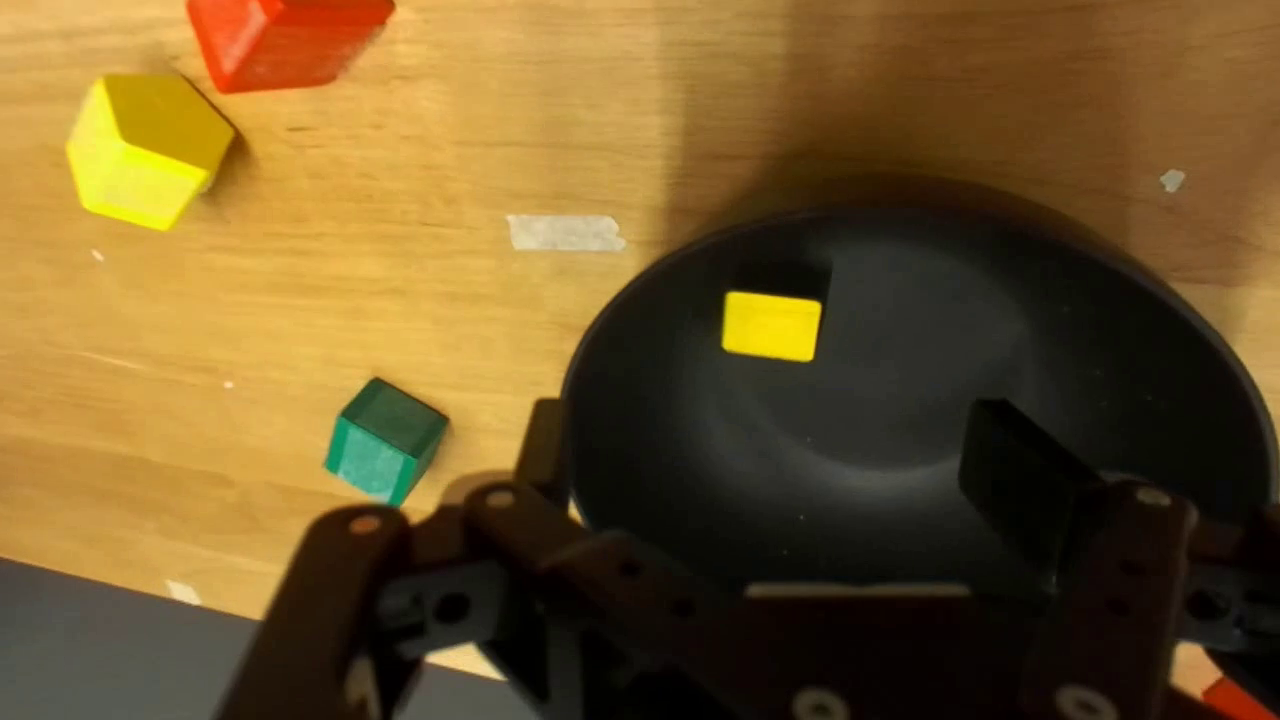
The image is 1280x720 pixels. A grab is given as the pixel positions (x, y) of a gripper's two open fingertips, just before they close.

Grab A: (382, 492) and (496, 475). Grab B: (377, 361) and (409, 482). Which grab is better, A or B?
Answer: B

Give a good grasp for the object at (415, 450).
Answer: [[337, 398], [456, 464]]

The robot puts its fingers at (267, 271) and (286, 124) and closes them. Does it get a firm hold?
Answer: No

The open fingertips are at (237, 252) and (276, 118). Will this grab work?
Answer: No

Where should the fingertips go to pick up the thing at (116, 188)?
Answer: [[75, 36], [262, 233]]

